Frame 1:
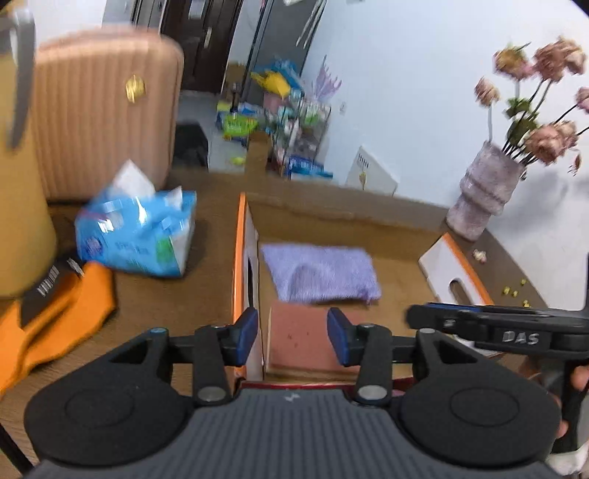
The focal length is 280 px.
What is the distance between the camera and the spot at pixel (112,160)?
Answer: 11.4 inches.
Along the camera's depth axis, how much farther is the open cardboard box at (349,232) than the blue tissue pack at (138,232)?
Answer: 4.9 inches.
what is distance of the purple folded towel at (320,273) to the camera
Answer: 12.1 inches.
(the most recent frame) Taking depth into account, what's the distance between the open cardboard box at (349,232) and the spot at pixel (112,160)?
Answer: 13.4 inches.
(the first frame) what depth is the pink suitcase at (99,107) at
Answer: 9.4 inches.
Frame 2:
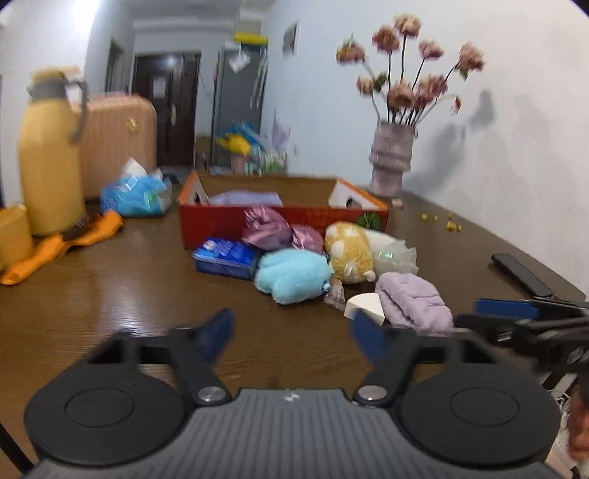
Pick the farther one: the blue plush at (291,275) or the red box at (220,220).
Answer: The red box.
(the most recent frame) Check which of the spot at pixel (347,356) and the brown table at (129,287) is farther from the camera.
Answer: The brown table at (129,287).
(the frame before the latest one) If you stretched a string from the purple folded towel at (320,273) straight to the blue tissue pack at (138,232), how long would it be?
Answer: 8.0 inches.
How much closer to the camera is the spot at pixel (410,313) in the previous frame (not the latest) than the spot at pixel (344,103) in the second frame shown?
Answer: 46.3 inches.
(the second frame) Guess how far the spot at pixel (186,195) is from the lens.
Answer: 15.4 inches.
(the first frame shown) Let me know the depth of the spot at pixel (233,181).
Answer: 18.7 inches.
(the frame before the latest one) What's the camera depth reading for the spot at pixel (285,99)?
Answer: 80.2 inches.
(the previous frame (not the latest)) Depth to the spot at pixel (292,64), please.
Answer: 83.8 inches.
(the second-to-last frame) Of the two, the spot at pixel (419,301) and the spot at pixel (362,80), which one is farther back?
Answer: The spot at pixel (362,80).
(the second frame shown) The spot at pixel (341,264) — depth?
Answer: 12.7 inches.
